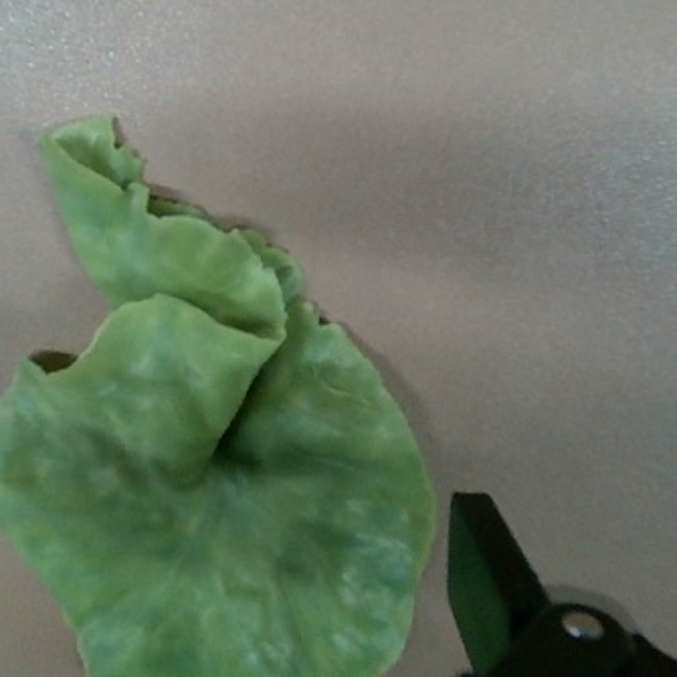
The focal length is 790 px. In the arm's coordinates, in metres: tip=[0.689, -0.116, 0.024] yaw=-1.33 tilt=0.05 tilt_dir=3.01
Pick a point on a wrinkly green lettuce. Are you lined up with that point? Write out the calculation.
Wrinkly green lettuce: at (211, 486)
Spot straight below the gripper: (227, 479)
Gap right in the image ≈ -0.004 m
Gap up in the image ≈ -0.001 m
Image right, in the arm's axes = (cos(yaw), sin(yaw)) = (cos(-1.33), sin(-1.33)) = (0.238, -0.971)
Image up, in the arm's axes = (-sin(yaw), cos(yaw)) = (0.971, 0.238)
Move = gap right × image right + gap up × image up = -0.004 × (0.238, -0.971) + (-0.001) × (0.971, 0.238) = (-0.002, 0.004) m
Goal = tip + move = (0.689, -0.116) + (-0.002, 0.004) = (0.687, -0.112) m
Length of the move = √((-0.002)² + 0.004²) = 0.004 m
Lined up (within 0.02 m)? 0.004 < 0.02, so yes
